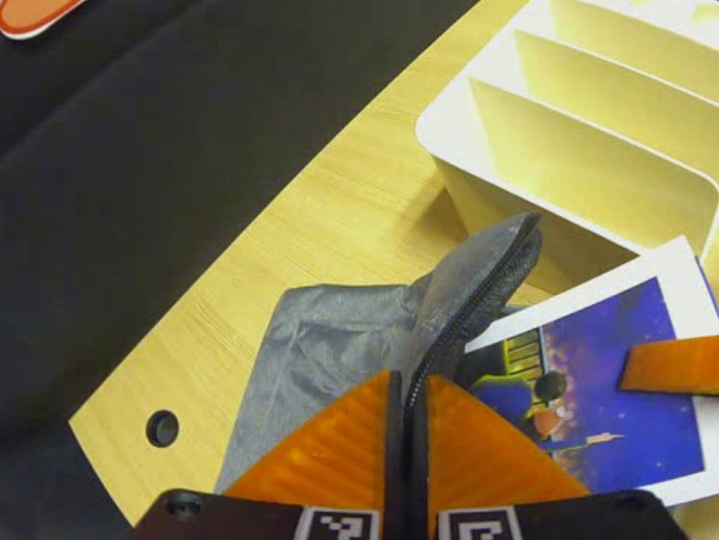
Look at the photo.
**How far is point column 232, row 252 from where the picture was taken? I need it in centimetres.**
62.3 cm

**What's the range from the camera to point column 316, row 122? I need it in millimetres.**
621 mm

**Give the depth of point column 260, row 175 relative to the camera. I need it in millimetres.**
602 mm

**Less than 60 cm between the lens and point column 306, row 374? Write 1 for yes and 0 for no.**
1

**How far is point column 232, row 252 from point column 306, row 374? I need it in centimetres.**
25.0 cm

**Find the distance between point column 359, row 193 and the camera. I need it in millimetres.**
602 mm

